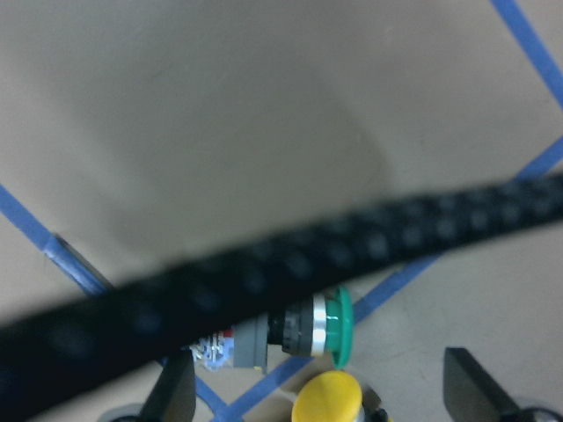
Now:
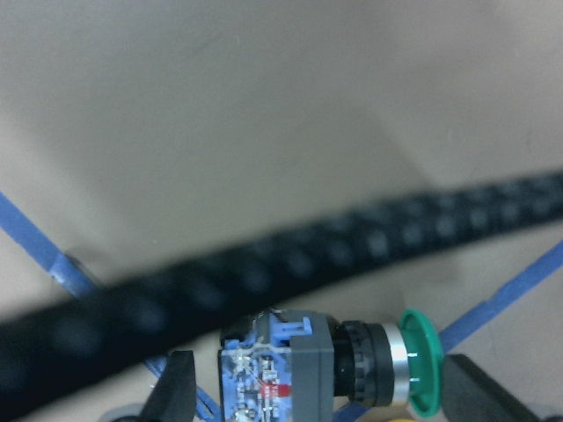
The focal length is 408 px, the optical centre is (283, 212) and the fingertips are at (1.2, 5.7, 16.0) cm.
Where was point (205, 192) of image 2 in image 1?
[165, 185]
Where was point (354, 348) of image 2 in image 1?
[286, 306]
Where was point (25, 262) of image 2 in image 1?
[23, 243]
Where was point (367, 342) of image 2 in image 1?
[296, 303]
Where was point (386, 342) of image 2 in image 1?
[311, 305]
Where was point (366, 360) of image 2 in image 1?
[293, 316]
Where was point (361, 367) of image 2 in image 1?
[289, 321]
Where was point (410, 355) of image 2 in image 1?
[329, 318]
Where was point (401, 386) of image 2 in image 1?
[318, 336]
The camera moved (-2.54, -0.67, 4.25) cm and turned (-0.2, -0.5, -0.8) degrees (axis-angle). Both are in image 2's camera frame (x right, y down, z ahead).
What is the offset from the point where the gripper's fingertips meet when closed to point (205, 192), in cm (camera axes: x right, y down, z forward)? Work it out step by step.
In image 1: (165, 185)
Lens distortion: small
With the camera's turn undone = (165, 185) rotated by (0.2, 0.5, 0.8) degrees = (169, 182)
Shift in x = 169 - 205 = -36 px
Pixels from centre = 169 - 283 = -114 px
Depth = (focal length * move right - pixels from centre * move ahead) / shift = (408 * (-2.54) - (-114) * 4.25) / (-36) = (-1036.32 - (-484.5)) / (-36) = -551.82 / (-36) = 15.3 cm
Right of the camera = (x - centre x) * depth / focal length = (205 - 283) * 15.3 / 408 = -2.9 cm
Down from the camera = (y - centre y) * depth / focal length = (192 - 212) * 15.3 / 408 = -0.8 cm
From the fingertips = (right, down, depth) - fingertips = (-2.9, -0.8, 15.3) - (1.2, 5.7, 16.0) = (-4.1, -6.5, -0.7) cm
Between the fingers? no
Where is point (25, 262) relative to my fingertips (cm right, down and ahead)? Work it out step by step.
In image 1: (23, 243)
Lens distortion: small
With the camera's turn undone = (23, 243) rotated by (0.2, 0.5, 0.8) degrees = (28, 238)
Shift in y = 238 - 262 = -24 px
Pixels from centre = 238 - 212 = 26 px
Depth = (focal length * move down - pixels from centre * move ahead) / shift = (408 * (-0.67) - 26 * 4.25) / (-24) = (-273.36 - 110.5) / (-24) = -383.86 / (-24) = 16.0 cm
Right of the camera = (x - centre x) * depth / focal length = (25 - 283) * 16.0 / 408 = -10.1 cm
Down from the camera = (y - centre y) * depth / focal length = (262 - 212) * 16.0 / 408 = 2.0 cm
From the fingertips = (right, down, depth) - fingertips = (-10.1, 2.0, 16.0) - (1.2, 5.7, 16.0) = (-11.3, -3.7, 0.0) cm
Between the fingers? no
